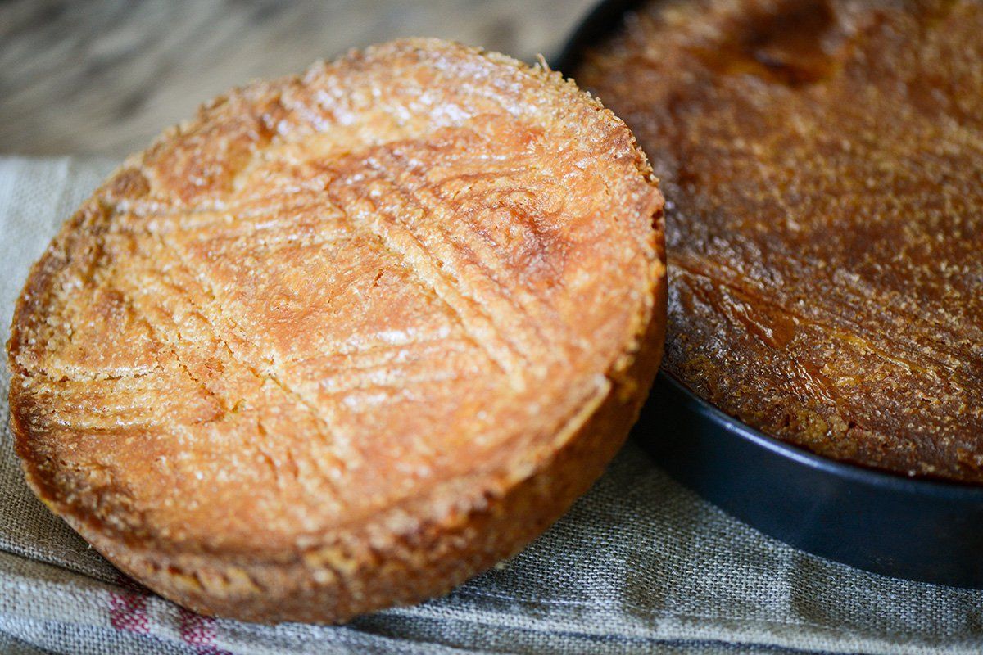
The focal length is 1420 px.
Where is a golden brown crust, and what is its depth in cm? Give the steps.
Pixel: (342, 335)
Edges: (33, 487), (652, 182)
Size in the image = √((652 − 33)² + (487 − 182)²) = 690 px
Real size ≈ 15.5 cm
Depth = focal length × real size ÷ size in the image = 1420 × 15.5 ÷ 690 = 31.9 cm
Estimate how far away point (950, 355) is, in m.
0.339
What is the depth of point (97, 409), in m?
0.330
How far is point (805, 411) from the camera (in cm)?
33.1
